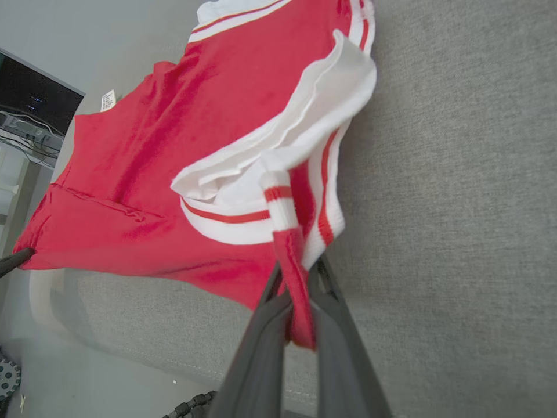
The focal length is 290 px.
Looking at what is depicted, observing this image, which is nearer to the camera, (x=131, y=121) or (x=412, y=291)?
(x=412, y=291)

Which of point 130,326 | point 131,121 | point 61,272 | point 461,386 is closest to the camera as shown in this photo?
point 461,386

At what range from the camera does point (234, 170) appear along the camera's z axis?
0.529 ft

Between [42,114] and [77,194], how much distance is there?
4.974 ft

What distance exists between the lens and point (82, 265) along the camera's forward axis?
278 millimetres

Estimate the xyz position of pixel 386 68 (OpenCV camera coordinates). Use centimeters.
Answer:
(5.9, -7.7, 15.8)

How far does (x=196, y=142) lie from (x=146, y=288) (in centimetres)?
14.0

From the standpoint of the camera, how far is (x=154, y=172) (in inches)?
10.42

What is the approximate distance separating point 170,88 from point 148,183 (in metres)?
0.092

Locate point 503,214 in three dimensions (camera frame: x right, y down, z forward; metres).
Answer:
(0.091, 0.002, 0.108)

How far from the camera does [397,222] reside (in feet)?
0.436

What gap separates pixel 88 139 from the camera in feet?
1.223

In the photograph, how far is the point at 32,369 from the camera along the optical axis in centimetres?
143.6

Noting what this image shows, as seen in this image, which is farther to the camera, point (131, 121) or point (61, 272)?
point (61, 272)

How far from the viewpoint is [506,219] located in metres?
0.107

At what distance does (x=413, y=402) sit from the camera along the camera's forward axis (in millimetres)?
108

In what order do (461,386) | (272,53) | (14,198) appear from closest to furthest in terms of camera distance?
(461,386)
(272,53)
(14,198)

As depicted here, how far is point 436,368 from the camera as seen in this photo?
0.106 meters

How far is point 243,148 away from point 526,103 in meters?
0.131

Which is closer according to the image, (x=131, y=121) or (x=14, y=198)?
(x=131, y=121)

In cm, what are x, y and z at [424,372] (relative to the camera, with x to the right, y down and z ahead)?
(6.1, 6.8, 10.9)

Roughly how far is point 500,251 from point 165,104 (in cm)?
28.6

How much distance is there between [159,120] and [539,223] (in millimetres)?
278
